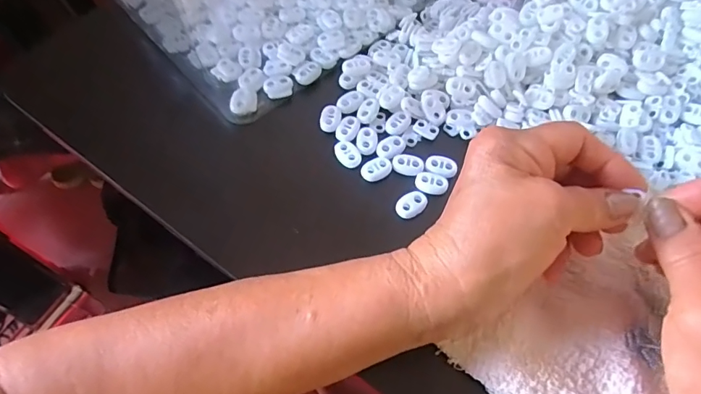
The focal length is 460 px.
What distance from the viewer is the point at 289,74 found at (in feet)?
1.182

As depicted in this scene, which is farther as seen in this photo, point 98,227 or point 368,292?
point 98,227

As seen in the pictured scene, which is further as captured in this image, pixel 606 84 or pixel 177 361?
pixel 606 84

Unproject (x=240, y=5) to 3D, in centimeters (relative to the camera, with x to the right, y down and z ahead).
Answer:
(-9.3, -16.1, 38.6)

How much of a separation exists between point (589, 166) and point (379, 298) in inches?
5.21

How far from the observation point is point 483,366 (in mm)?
252

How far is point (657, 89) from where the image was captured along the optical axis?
0.341 m

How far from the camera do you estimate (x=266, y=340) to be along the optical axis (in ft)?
0.709

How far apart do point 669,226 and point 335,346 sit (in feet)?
0.567

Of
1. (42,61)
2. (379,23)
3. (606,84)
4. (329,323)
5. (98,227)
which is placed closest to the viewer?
(329,323)

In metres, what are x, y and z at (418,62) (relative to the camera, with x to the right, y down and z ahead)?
(0.053, -0.106, 0.361)

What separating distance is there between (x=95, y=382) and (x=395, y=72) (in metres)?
0.279

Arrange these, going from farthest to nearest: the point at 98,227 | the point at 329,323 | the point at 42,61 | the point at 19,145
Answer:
the point at 98,227 → the point at 19,145 → the point at 42,61 → the point at 329,323

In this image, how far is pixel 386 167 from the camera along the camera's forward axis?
1.057 feet

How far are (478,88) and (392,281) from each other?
19.4cm

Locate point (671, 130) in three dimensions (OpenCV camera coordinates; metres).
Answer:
(0.237, -0.049, 0.338)

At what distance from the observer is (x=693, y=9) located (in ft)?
1.097

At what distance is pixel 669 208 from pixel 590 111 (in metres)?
0.137

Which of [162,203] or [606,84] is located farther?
[162,203]

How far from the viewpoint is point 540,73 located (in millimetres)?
354

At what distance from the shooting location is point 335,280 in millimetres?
224

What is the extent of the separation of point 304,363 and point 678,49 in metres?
0.350

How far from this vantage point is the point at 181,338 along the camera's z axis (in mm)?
220
